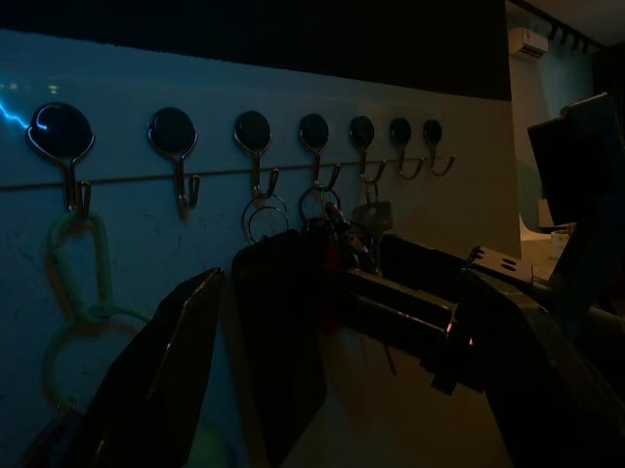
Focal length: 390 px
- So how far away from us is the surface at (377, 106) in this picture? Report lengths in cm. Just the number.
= 26.3
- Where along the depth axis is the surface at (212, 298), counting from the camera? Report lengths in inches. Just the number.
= 3.9
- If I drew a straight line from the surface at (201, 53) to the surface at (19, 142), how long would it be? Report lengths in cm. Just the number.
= 8.6
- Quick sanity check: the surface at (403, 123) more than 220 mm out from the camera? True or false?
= true
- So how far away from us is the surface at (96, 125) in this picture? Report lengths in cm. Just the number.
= 14.1
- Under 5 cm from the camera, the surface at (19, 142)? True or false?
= false
